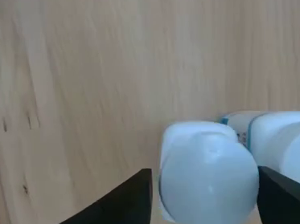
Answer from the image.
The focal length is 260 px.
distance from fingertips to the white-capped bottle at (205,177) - 14 mm
